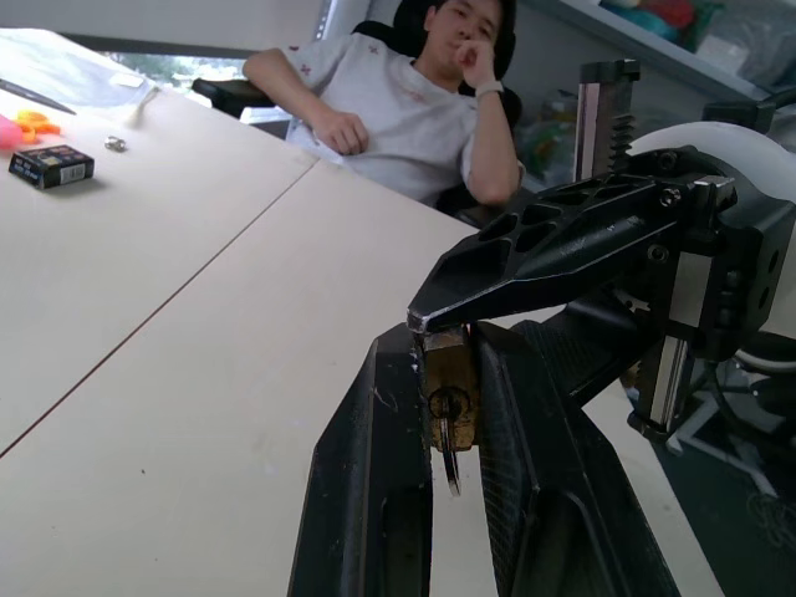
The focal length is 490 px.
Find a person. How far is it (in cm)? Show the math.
Location: (412, 100)
Edge pixels: (279, 106), (503, 102)
Size in pixels = √((503 - 279)² + (106 - 102)²) = 224 px
Actual size ≈ 45.1 cm
Depth = focal length · actual size / size in pixels = 490 · 45.1 / 224 = 98.7 cm
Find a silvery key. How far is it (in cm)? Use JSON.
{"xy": [447, 457], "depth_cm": 9.3}
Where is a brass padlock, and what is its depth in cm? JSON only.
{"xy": [449, 378], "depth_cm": 8.8}
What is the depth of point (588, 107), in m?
0.137
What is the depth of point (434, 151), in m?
1.014
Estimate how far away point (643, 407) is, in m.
0.135
